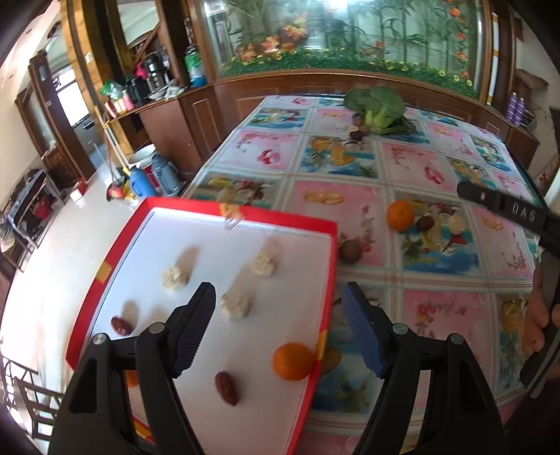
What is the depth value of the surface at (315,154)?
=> 332 millimeters
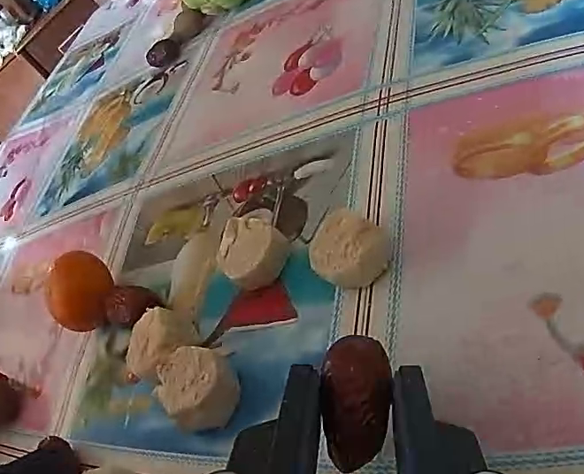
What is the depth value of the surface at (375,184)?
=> 179 millimeters
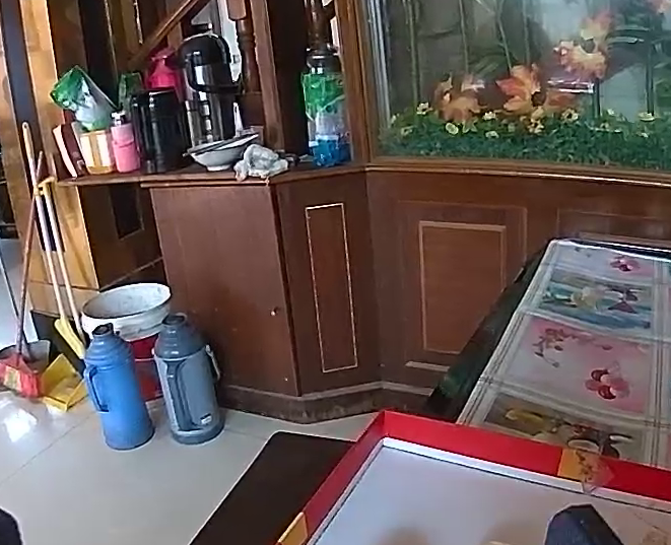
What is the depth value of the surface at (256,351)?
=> 1683 millimeters
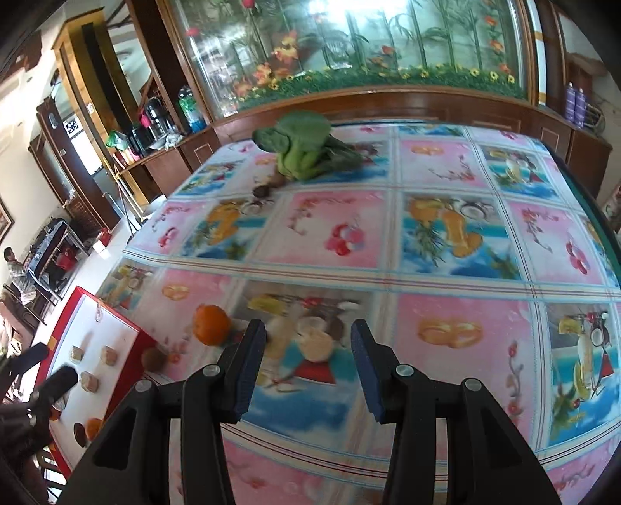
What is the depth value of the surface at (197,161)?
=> 1212 millimeters
